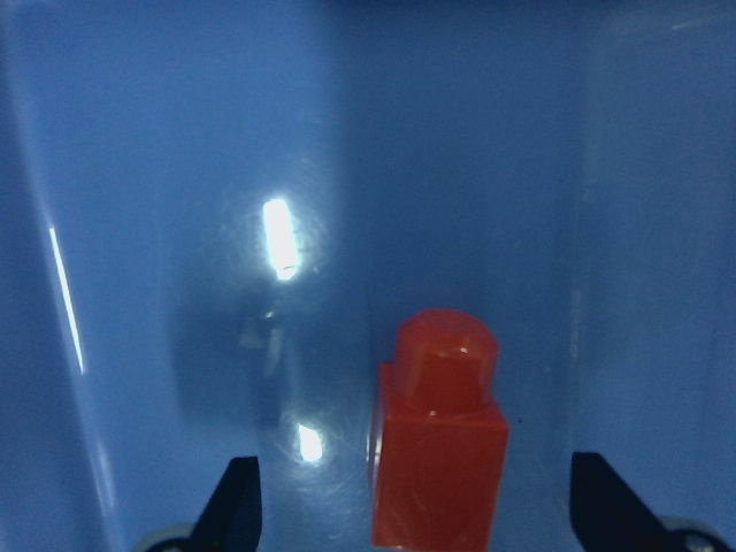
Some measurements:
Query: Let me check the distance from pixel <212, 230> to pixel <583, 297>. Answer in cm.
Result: around 10.4 cm
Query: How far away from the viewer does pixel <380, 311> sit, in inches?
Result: around 5.9 in
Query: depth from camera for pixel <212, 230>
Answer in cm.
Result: around 14.2 cm
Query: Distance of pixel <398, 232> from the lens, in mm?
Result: around 144 mm
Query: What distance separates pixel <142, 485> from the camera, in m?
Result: around 0.162 m
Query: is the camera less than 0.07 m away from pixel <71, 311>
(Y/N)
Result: N
